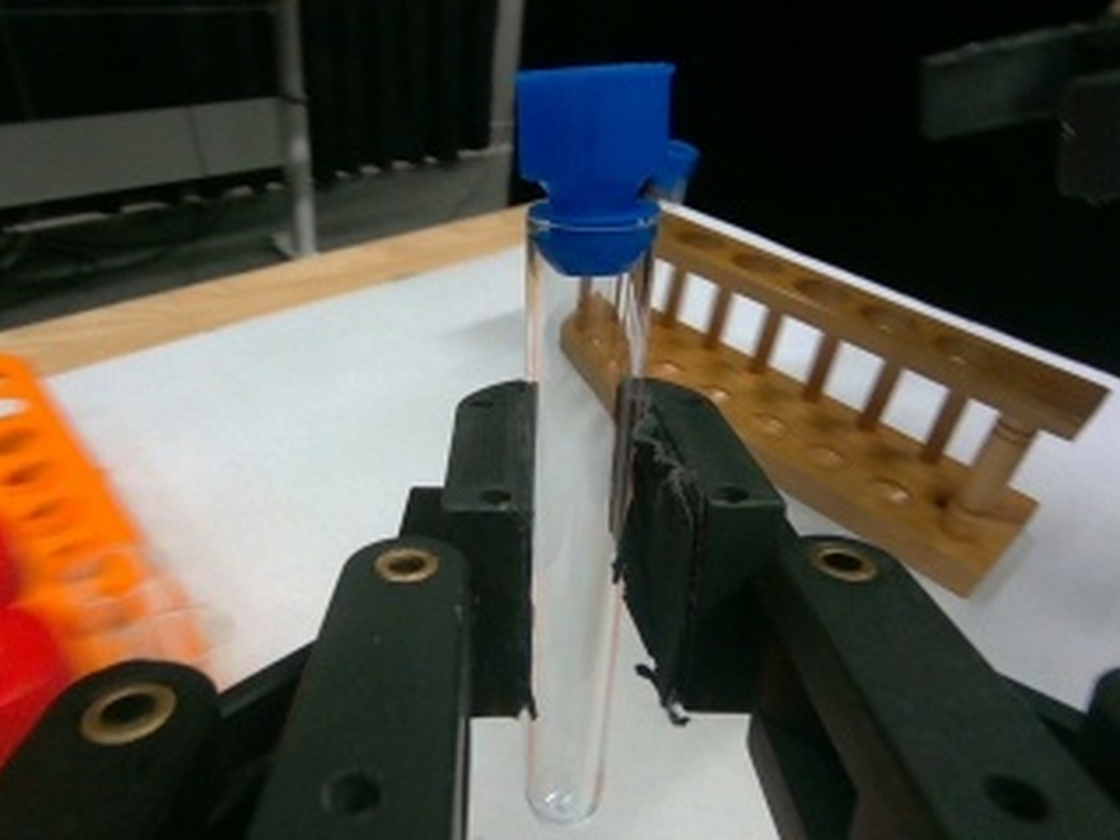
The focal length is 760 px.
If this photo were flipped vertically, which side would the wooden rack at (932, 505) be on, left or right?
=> right
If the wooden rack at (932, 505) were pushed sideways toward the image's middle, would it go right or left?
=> left
